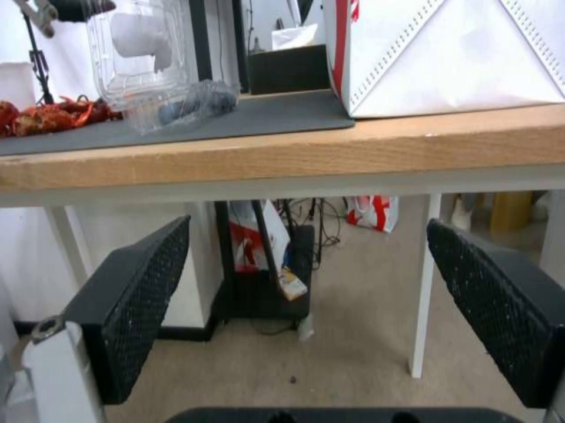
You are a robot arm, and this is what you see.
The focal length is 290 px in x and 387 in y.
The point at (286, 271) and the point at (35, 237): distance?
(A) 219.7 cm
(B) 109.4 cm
(B)
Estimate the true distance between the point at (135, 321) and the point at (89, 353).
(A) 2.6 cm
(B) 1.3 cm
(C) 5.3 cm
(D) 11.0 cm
(B)
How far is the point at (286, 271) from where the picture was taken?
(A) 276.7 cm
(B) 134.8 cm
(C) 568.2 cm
(B)
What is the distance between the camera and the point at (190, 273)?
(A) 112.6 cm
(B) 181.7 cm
(A)
